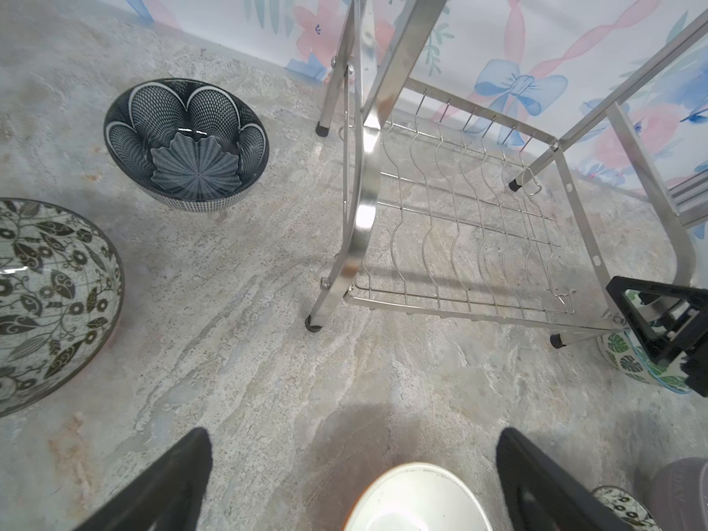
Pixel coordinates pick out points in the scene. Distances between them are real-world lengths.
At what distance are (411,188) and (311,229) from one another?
155 mm

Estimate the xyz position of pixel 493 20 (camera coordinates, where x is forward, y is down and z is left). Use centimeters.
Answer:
(38.2, -29.1, -17.7)

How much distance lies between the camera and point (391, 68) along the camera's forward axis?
145 mm

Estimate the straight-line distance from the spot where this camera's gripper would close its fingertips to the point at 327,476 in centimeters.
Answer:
17.1

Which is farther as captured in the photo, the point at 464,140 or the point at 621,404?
the point at 464,140

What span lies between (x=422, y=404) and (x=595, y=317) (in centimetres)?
31.6

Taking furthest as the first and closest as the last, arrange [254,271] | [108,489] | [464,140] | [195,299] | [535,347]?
[464,140] > [535,347] > [254,271] > [195,299] > [108,489]

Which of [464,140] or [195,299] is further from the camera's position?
[464,140]

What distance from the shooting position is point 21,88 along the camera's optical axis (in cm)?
26.8

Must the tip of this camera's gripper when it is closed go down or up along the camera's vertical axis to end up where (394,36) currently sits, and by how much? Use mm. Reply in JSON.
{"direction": "up", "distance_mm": 151}

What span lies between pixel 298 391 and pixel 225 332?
0.247 feet

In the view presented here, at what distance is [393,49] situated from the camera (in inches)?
5.47

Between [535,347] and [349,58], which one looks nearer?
[349,58]

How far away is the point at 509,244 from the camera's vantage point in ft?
1.357

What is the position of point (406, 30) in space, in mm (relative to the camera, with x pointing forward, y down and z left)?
(130, -95, -23)

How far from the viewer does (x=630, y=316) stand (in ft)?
0.876

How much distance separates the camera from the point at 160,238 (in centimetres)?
25.7

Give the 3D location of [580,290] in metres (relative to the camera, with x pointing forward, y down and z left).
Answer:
(0.428, 0.034, -0.330)

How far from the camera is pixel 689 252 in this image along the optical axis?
0.261 m

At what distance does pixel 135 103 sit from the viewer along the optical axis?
0.241 meters

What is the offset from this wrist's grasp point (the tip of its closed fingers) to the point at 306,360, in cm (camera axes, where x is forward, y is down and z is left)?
(16.5, 2.5, 4.1)

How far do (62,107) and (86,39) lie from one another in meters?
0.090

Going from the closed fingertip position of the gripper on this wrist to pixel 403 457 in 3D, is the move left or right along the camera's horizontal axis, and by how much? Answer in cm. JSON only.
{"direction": "right", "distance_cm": 4.3}

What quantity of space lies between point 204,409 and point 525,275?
1.302 feet

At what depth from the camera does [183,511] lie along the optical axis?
0.258 ft

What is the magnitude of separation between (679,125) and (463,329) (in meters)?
0.573

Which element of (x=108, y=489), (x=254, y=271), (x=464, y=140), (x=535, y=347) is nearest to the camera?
(x=108, y=489)
